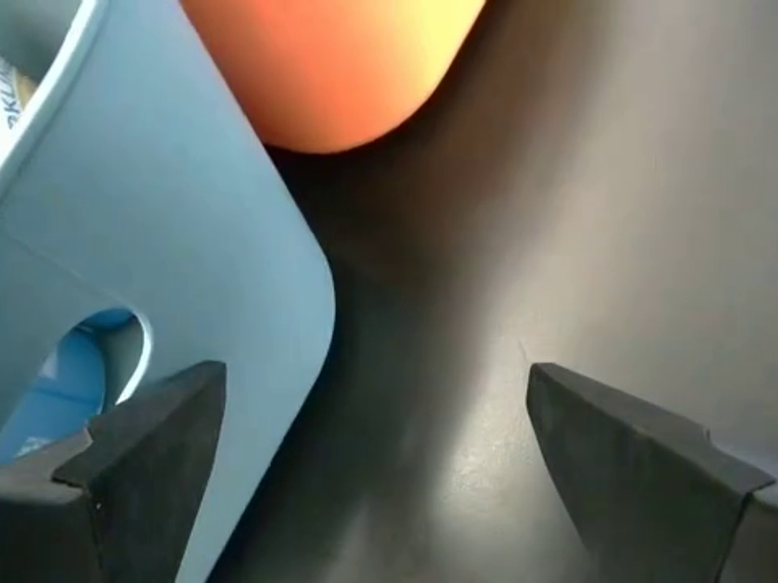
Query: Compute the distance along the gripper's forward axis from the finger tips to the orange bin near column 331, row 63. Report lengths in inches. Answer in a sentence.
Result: In the gripper's forward direction, the gap from the tips to the orange bin near column 331, row 63 measures 2.5 in.
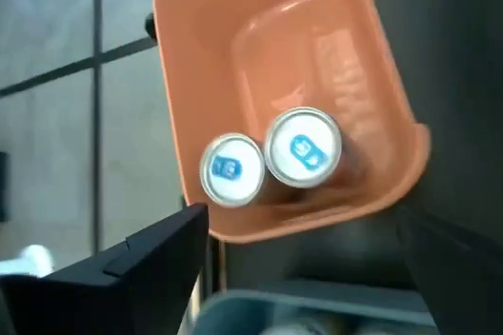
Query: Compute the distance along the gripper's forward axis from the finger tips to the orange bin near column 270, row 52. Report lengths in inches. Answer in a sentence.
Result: In the gripper's forward direction, the gap from the tips to the orange bin near column 270, row 52 measures 11.6 in.
